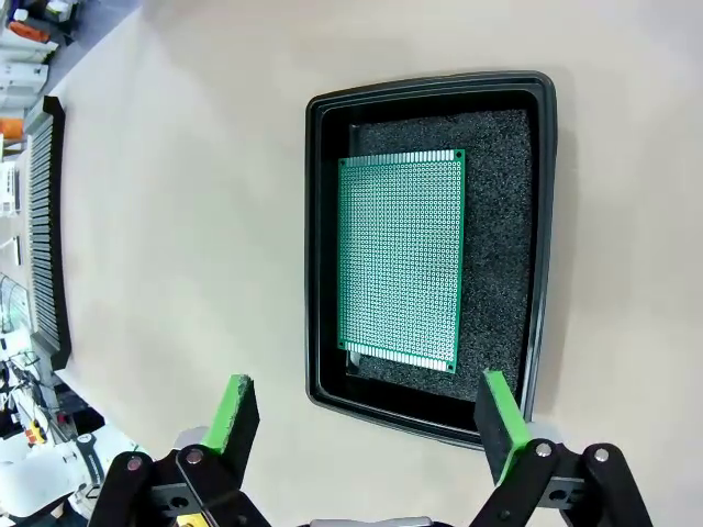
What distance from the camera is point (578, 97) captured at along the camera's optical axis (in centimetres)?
17.0

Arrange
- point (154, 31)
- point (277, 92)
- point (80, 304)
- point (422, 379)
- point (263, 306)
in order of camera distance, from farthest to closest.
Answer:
point (80, 304), point (154, 31), point (263, 306), point (277, 92), point (422, 379)

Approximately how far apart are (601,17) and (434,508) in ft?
1.078

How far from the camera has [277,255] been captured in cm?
28.6

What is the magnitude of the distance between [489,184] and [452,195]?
21 millimetres

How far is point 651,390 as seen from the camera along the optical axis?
0.534 ft

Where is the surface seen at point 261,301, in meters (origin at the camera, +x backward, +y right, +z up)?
(-0.300, -0.071, -0.022)

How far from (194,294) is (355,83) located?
233 millimetres

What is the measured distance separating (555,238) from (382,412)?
137 millimetres

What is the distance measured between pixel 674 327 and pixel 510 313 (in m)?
0.093

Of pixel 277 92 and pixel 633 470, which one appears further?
pixel 277 92

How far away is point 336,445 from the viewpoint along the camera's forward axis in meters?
0.279

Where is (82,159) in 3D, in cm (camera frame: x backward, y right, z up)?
(-47.4, -40.1, 16.7)

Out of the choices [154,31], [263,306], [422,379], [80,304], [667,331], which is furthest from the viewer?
[80,304]

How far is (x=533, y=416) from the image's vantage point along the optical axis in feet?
0.663

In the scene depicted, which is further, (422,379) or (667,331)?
(422,379)

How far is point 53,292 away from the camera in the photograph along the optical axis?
21.39 inches

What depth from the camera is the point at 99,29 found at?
7.756ft

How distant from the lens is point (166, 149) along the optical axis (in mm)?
350

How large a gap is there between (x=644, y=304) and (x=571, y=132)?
9.6 centimetres

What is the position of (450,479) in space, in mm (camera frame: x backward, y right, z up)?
(-232, 64, -137)

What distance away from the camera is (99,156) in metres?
0.438

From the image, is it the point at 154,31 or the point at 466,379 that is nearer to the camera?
the point at 466,379
